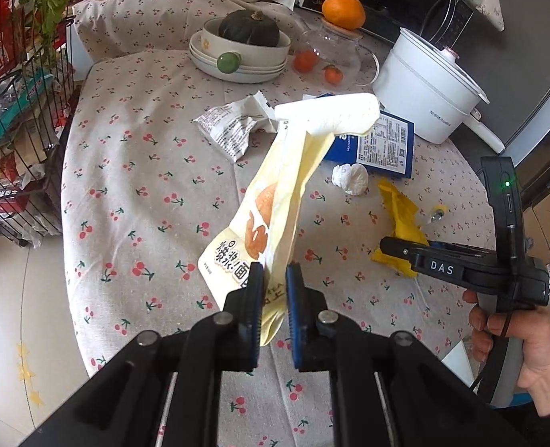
Question: Does the pale bread packet @ (281, 197) lie farther from the camera than point (473, 201)? Return a boolean.
Answer: false

Question: How far into the scene is point (421, 126), counting from the camera in centimeters? Just the number.
Answer: 39.8

Question: I'd like the distance from the camera to point (201, 167). In centimeters, please. Just the number.
Answer: 24.3

Question: Figure out whether point (361, 295) or point (75, 303) is nearer the camera.
Answer: point (75, 303)

